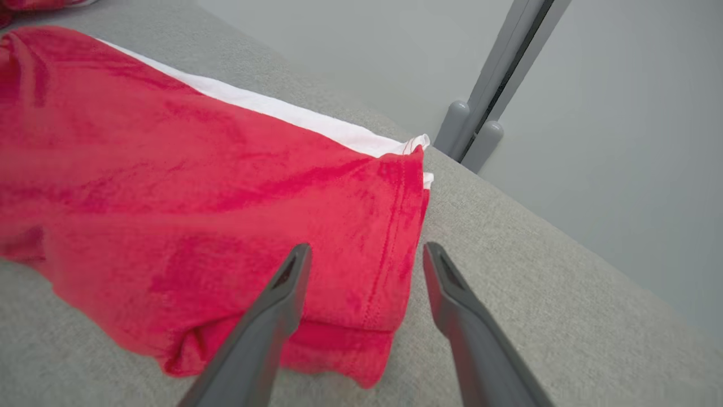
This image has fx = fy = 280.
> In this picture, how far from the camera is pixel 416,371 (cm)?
14.9cm
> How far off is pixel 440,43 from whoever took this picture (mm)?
437mm
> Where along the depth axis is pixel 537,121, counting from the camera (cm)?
41.4cm
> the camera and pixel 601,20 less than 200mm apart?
no
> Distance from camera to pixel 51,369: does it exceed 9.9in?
no
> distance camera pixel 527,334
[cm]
18.3cm
